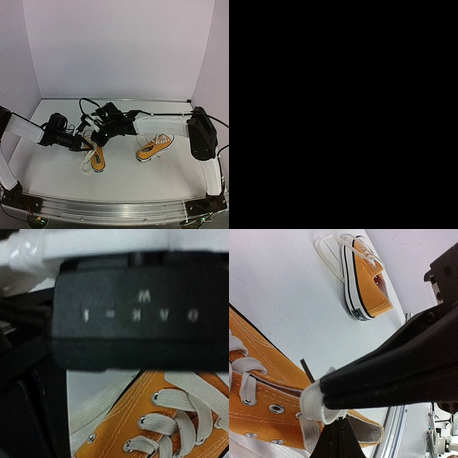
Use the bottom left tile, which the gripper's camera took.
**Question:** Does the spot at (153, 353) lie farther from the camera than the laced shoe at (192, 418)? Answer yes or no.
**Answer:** No

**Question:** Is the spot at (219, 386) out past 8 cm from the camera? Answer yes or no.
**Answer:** Yes

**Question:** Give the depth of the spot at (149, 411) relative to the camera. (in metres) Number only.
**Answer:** 0.155

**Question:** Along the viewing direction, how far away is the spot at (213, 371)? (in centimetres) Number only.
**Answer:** 4.5

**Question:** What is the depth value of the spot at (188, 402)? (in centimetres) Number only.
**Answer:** 14.7

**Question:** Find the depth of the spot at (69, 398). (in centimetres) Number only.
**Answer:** 20.5

